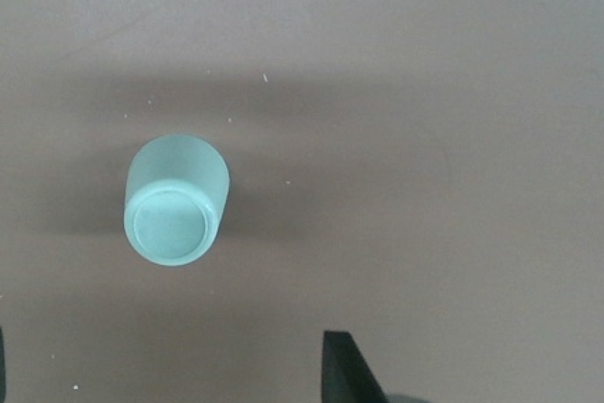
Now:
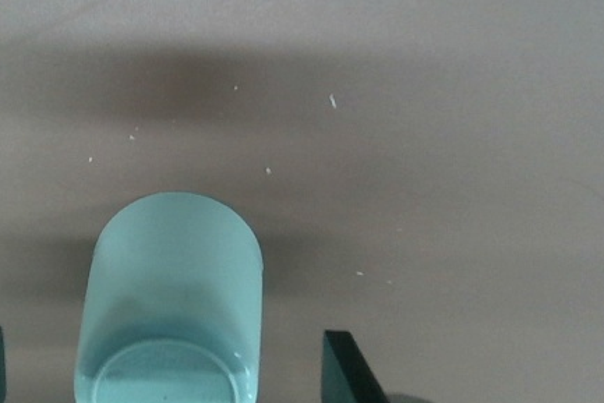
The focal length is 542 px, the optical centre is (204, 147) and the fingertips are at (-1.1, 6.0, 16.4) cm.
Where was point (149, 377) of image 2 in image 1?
[162, 212]
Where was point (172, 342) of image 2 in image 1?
[171, 188]
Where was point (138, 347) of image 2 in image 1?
[154, 192]
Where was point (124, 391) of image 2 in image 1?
[149, 220]
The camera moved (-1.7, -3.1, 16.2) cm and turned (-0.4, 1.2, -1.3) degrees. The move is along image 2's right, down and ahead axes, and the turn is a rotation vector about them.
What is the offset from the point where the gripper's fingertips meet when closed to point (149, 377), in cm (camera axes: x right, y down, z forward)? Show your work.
Match in image 1: (162, 212)
Lens distortion: small
Without the rotation = (162, 212) rotated by (0.4, -1.2, 1.3) degrees = (149, 207)
Shift in y = 207 - 377 = -170 px
Pixels from centre = 207 - 147 = 60 px
Depth = (focal length * move down - pixels from centre * move ahead) / shift = (542 * (-3.1) - 60 * 16.2) / (-170) = (-1680.2 - 972) / (-170) = -2652.2 / (-170) = 15.6 cm
Right of the camera = (x - centre x) * depth / focal length = (149 - 204) * 15.6 / 542 = -1.6 cm
Down from the camera = (y - centre y) * depth / focal length = (377 - 147) * 15.6 / 542 = 6.6 cm
From the fingertips = (right, down, depth) - fingertips = (-1.6, 6.6, 15.6) - (-1.1, 6.0, 16.4) = (-0.5, 0.6, -0.8) cm
Between the fingers? yes
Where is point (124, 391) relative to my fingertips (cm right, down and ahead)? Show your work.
Match in image 1: (149, 220)
Lens distortion: small
Without the rotation = (149, 220) rotated by (0.4, -1.2, 1.3) degrees = (136, 215)
Shift in y = 215 - 391 = -176 px
Pixels from centre = 215 - 147 = 68 px
Depth = (focal length * move down - pixels from centre * move ahead) / shift = (542 * (-3.1) - 68 * 16.2) / (-176) = (-1680.2 - 1101.6) / (-176) = -2781.8 / (-176) = 15.8 cm
Right of the camera = (x - centre x) * depth / focal length = (124 - 204) * 15.8 / 542 = -2.3 cm
Down from the camera = (y - centre y) * depth / focal length = (391 - 147) * 15.8 / 542 = 7.1 cm
From the fingertips = (right, down, depth) - fingertips = (-2.3, 7.1, 15.8) - (-1.1, 6.0, 16.4) = (-1.2, 1.1, -0.6) cm
Between the fingers? maybe
